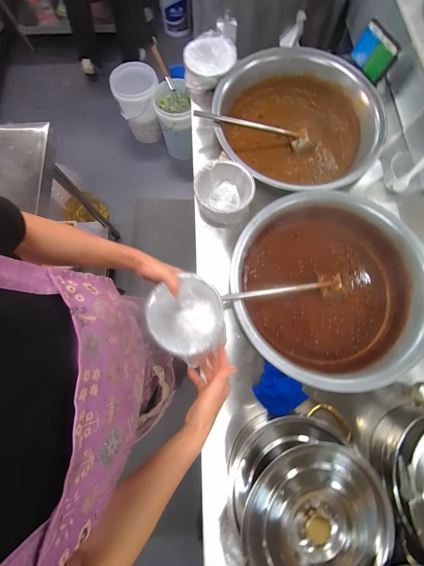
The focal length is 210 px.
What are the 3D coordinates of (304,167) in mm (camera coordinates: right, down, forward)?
(407, -507, 935)

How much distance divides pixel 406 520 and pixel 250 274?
679 millimetres

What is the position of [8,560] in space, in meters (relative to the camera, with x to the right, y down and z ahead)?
(-0.124, 0.168, 0.129)

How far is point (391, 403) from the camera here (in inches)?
24.23

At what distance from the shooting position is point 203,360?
47.5 cm

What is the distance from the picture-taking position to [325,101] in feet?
3.23

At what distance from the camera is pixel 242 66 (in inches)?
34.90

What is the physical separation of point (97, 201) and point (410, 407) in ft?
6.25

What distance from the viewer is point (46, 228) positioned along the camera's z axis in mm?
362

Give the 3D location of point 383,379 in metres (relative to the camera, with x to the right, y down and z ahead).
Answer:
(0.464, 0.260, 0.572)

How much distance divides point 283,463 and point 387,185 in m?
0.95

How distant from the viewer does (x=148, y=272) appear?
43.7cm

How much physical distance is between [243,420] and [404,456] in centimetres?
36.6

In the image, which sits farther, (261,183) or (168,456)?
(261,183)

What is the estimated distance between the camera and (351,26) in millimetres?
1193

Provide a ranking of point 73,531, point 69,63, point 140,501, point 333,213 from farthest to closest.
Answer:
point 69,63
point 333,213
point 140,501
point 73,531

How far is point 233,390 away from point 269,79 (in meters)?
1.29

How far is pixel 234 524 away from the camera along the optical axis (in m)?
0.46

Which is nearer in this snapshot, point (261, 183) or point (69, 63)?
point (261, 183)

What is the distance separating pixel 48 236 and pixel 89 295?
20.3cm

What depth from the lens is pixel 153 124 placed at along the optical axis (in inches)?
63.01

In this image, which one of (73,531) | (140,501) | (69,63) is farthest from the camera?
(69,63)

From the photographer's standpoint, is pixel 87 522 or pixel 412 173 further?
pixel 412 173
